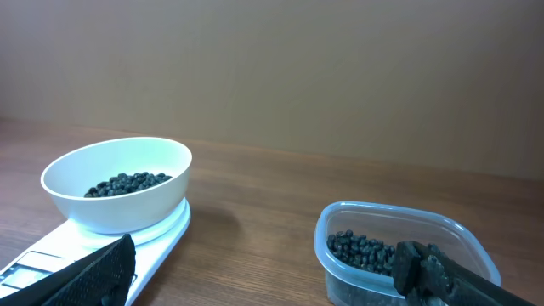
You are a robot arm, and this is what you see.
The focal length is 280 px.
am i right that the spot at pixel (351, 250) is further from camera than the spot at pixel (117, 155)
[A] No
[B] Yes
A
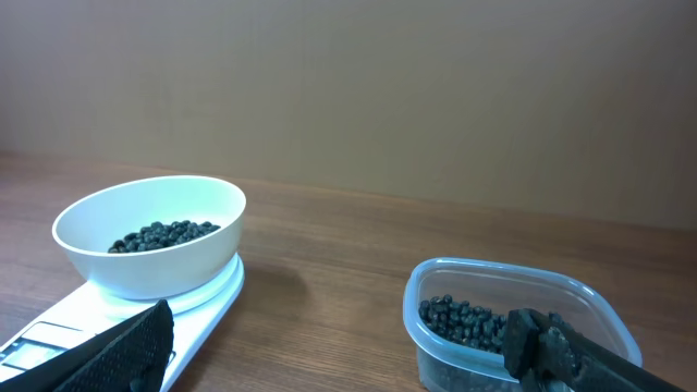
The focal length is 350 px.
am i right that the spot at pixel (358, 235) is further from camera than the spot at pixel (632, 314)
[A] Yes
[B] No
A
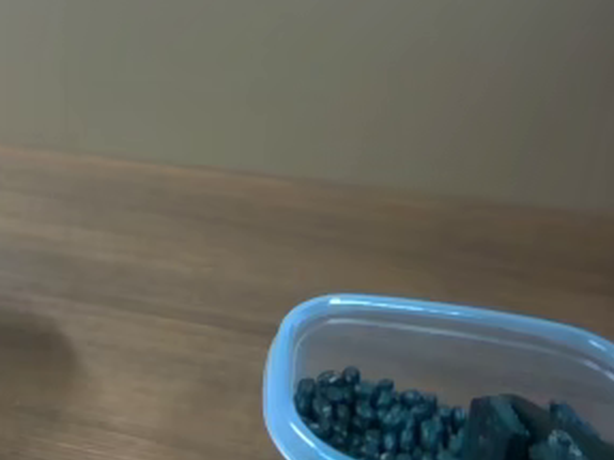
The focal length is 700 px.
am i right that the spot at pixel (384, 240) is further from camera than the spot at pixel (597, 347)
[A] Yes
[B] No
A
